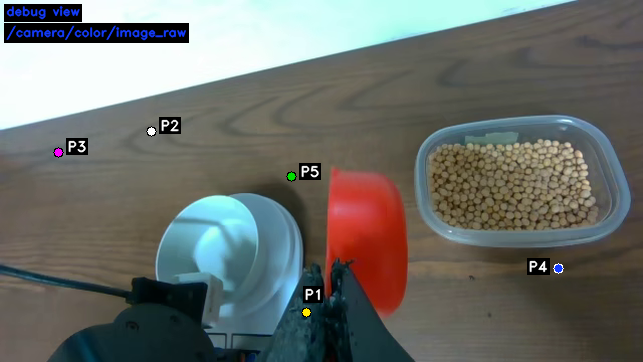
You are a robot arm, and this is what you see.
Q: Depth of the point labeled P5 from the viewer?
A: 0.440m
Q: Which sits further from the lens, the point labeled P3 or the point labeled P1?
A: The point labeled P3
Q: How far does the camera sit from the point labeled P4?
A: 0.306m
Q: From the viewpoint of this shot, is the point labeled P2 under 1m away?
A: Yes
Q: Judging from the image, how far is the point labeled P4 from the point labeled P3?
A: 0.808m
